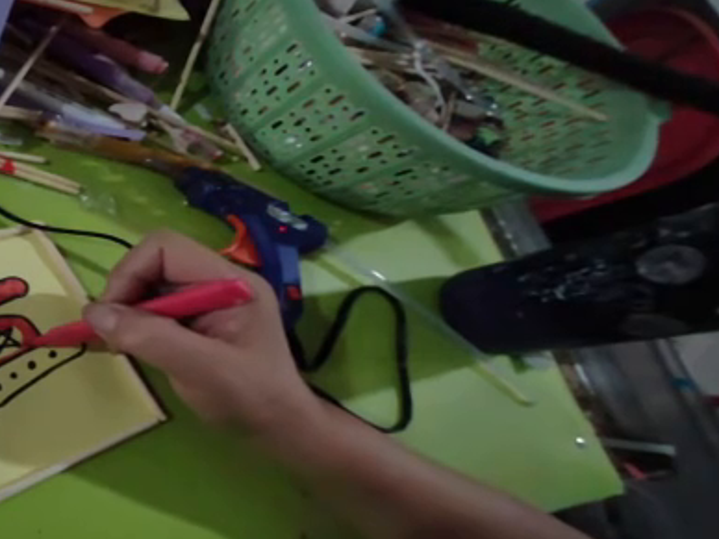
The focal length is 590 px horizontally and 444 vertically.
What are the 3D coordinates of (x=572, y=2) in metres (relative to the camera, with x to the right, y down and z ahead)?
(0.138, -0.262, 0.576)

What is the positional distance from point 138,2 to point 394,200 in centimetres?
22.4

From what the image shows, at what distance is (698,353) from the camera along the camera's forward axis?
3.21 meters

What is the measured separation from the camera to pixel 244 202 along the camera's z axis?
0.36m

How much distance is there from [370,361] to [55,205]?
22.8cm

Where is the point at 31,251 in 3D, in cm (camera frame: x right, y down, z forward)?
(-14.6, -1.2, 26.2)

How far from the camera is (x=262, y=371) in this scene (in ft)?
0.78

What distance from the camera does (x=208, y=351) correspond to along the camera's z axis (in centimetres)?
22.0

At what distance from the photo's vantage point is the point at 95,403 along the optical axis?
25.2 cm

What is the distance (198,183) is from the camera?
34.0 cm

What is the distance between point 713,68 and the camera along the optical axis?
1.15 m

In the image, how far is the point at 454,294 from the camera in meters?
0.48

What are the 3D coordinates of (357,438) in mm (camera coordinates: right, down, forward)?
(0, 94, 282)

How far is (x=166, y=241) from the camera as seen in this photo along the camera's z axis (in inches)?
8.93
